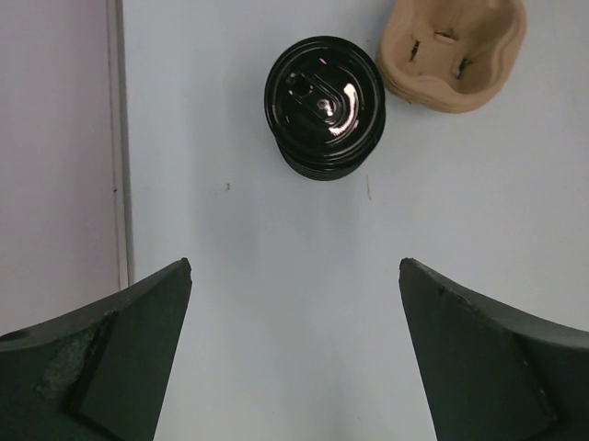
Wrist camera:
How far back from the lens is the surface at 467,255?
Around 33.7 centimetres.

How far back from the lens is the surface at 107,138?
Around 39.0 centimetres.

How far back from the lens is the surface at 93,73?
Around 38.5 centimetres.

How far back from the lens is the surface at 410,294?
Around 13.4 centimetres.

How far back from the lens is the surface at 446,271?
Around 33.9 centimetres.

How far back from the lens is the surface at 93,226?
Around 37.8 centimetres.

